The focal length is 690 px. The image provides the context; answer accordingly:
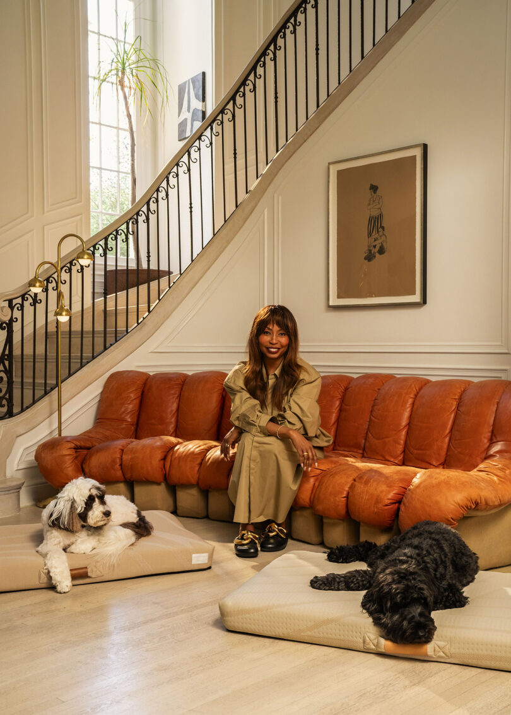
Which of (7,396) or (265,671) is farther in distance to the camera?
(7,396)

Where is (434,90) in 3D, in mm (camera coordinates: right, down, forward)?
(1176, -1756, 4527)

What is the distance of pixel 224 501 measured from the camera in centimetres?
424

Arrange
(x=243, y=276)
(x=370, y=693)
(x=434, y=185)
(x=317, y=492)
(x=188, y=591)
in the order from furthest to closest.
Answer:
(x=243, y=276), (x=434, y=185), (x=317, y=492), (x=188, y=591), (x=370, y=693)

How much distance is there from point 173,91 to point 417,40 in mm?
4341

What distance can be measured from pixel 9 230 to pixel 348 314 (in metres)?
3.73

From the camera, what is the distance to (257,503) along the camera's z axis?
3.63 meters

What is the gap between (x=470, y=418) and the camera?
3.71 meters

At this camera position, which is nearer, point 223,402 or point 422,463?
point 422,463

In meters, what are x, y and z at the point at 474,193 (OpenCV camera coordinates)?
(1.37, -1.03, 4.31)

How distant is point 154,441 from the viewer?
14.6 feet

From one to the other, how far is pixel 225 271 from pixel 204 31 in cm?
367

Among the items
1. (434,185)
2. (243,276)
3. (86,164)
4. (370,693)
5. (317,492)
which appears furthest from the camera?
(86,164)

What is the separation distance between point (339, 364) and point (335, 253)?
0.81 m

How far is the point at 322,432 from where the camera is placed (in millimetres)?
3959

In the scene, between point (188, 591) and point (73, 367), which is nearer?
point (188, 591)

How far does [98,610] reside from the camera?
285 centimetres

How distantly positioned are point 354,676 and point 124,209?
726 cm

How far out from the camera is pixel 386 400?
4.11 m

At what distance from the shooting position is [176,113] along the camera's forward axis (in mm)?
8266

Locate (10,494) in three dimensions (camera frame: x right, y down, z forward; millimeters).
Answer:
(-1650, 920, 4637)

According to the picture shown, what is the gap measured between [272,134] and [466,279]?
3.53 m

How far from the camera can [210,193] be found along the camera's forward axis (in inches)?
301
